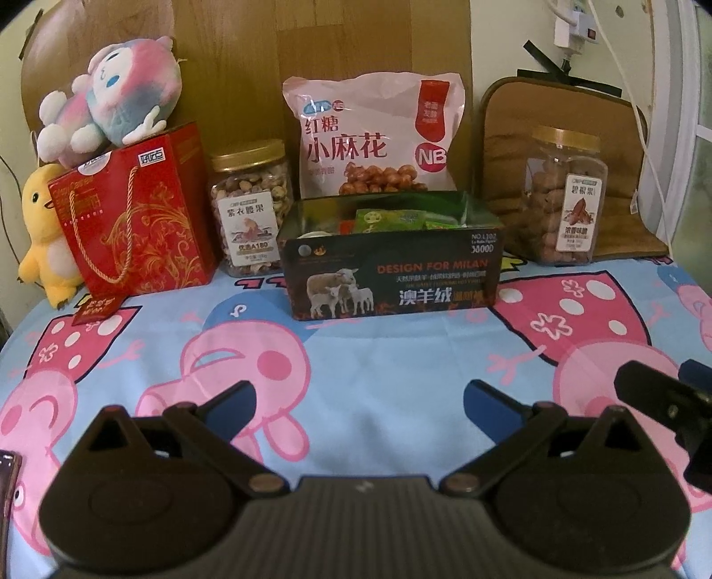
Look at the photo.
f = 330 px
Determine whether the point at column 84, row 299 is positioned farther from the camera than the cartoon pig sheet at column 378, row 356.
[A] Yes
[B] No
A
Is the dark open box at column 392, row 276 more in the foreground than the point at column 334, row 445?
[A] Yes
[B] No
B
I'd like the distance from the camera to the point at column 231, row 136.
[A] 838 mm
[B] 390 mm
B
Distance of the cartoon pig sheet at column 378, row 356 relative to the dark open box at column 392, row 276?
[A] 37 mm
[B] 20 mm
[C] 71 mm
C
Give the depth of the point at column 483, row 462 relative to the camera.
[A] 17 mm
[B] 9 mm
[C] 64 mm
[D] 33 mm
C
